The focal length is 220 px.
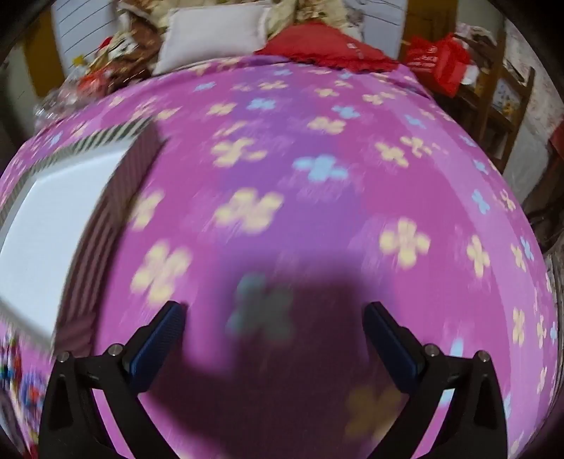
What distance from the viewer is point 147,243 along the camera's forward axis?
135mm

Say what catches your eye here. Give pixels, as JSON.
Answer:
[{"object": "red cushion", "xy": [324, 49]}, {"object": "wooden shelf", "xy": [491, 88]}, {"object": "jewelry", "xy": [18, 381]}]

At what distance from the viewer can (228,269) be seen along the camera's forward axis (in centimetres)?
12.6

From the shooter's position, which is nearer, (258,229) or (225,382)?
(225,382)

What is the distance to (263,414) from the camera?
0.08 metres

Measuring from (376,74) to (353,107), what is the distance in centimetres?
27.6

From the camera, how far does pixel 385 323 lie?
8.3cm

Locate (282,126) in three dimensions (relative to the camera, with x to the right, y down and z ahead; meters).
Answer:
(0.011, -0.123, 0.207)

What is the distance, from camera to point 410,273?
12.2cm

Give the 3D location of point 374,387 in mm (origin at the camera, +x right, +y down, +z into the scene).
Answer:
(56, 79, 88)

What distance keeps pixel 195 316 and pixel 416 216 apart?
0.17m

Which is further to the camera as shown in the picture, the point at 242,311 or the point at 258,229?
the point at 258,229

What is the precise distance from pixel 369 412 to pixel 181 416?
10.1cm

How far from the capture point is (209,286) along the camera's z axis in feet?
0.39

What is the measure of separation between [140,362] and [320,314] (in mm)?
92

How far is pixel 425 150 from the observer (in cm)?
20.1

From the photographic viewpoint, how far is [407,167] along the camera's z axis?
178 millimetres

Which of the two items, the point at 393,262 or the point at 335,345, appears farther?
the point at 393,262
